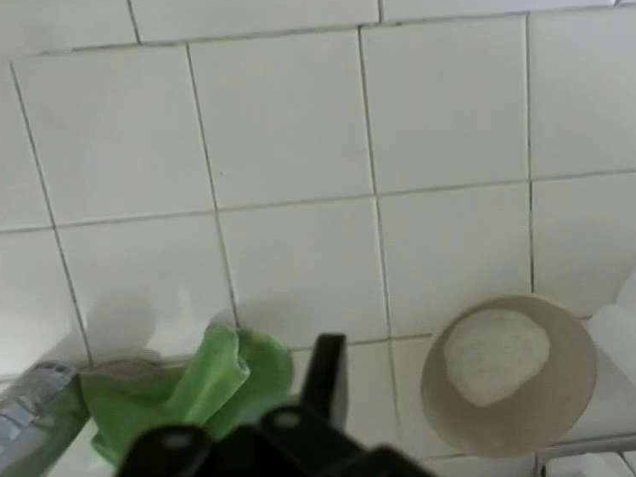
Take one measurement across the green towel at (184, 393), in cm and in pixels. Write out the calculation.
True size ≈ 14.4 cm
Edge pixels: (96, 425), (290, 355)
Size in pixels = √((290 − 96)² + (425 − 355)²) = 206 px
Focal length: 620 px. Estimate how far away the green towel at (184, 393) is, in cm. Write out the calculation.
Distance = focal length × true size ÷ size in pixels = 620 × 14.4 ÷ 206 = 43.3 cm
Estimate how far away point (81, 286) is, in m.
0.444
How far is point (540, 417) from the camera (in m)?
0.462
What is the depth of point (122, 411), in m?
0.435
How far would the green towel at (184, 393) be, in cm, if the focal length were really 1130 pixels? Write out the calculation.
Distance = focal length × true size ÷ size in pixels = 1130 × 14.4 ÷ 206 = 79.0 cm
